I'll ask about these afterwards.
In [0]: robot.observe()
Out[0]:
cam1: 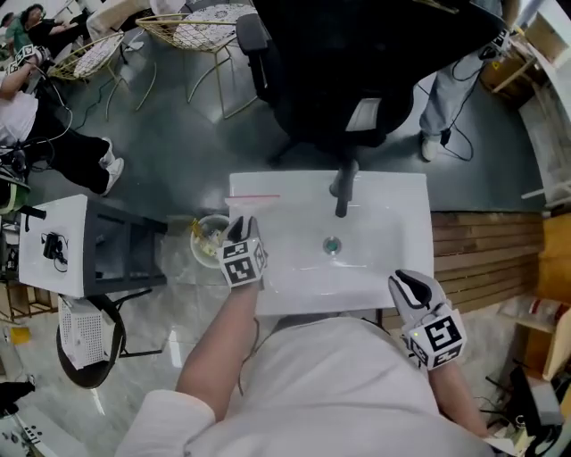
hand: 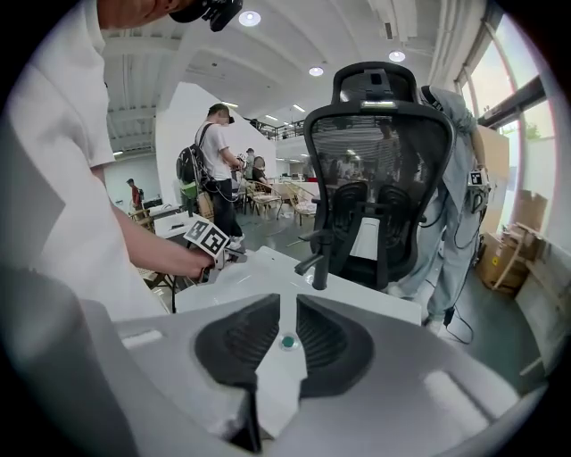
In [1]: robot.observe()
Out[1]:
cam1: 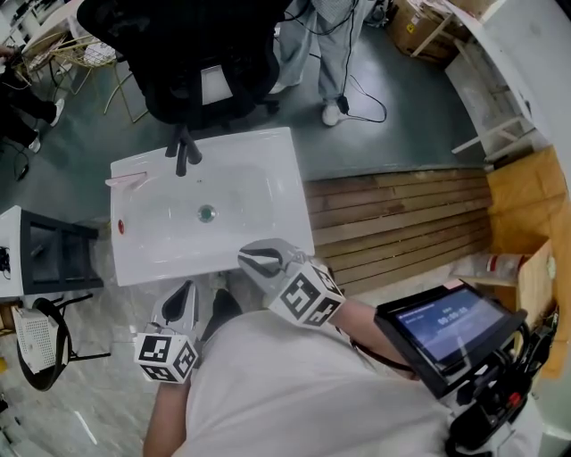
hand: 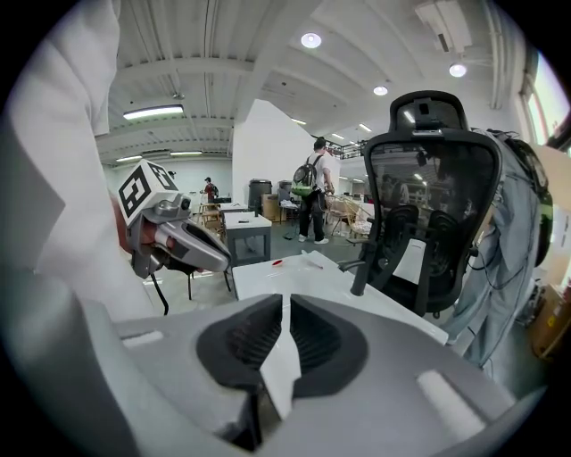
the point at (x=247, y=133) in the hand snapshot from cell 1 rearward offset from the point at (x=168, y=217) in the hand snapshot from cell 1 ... 258.7 centimetres
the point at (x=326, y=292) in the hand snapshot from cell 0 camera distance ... 36.1 centimetres
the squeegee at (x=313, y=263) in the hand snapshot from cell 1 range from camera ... 56.9 centimetres
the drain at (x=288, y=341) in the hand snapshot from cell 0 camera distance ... 24.1 centimetres
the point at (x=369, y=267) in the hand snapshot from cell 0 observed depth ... 46.6 centimetres
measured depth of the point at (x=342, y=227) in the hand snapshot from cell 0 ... 56.2 centimetres
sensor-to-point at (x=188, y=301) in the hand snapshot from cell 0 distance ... 31.5 centimetres
